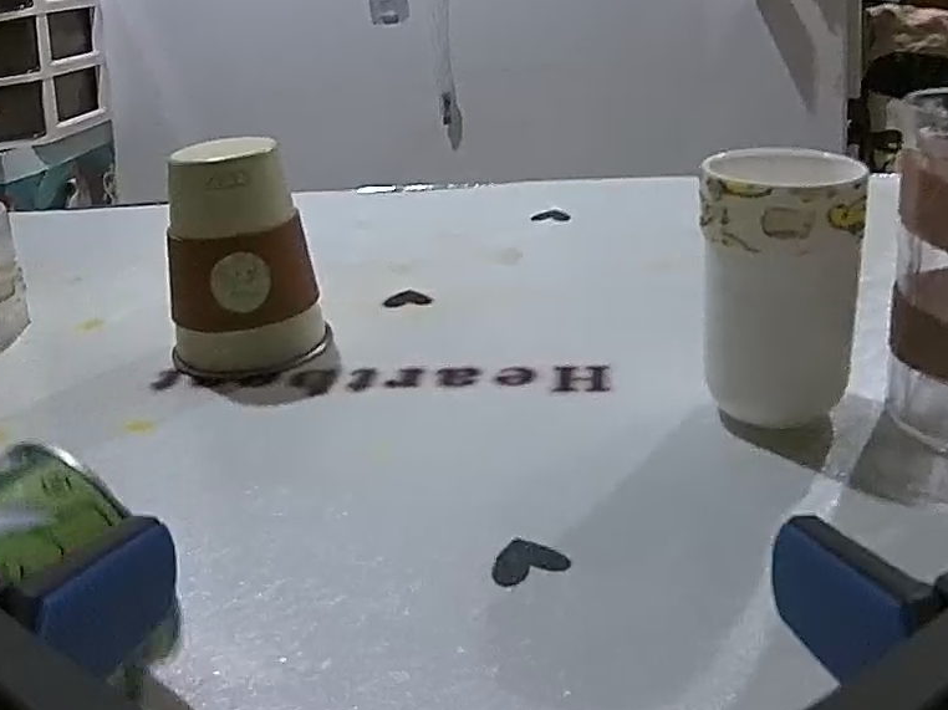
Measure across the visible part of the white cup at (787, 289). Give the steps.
True size ≈ 5.7 cm
Edges: (704, 289), (859, 289)
Size in the image = 859 - 704 = 155 px
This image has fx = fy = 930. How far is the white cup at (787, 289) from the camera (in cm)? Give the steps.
Distance = focal length · true size / size in the image = 930 · 5.7 / 155 = 34.2 cm
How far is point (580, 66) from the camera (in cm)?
126.3
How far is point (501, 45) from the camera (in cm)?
126.4
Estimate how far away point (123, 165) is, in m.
1.380
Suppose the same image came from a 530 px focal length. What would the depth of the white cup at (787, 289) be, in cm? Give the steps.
Distance = focal length · true size / size in the image = 530 · 5.7 / 155 = 19.5 cm
